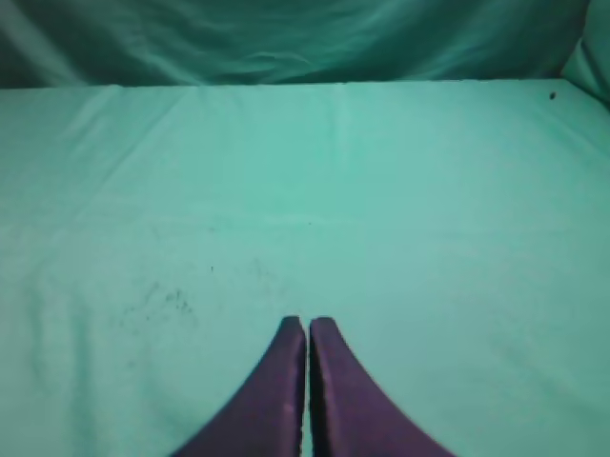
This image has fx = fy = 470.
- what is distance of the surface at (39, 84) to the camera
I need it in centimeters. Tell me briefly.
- About 76.8 centimetres from the camera.
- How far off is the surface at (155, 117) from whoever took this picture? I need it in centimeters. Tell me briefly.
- Roughly 61.2 centimetres from the viewpoint.
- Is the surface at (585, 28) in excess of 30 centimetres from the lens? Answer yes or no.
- Yes
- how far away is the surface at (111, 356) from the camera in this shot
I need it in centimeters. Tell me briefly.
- Somewhere near 29.3 centimetres.
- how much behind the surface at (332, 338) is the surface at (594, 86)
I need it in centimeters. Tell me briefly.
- That's about 45.9 centimetres.
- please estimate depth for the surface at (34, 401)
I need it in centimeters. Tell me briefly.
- I'd estimate 27.0 centimetres.
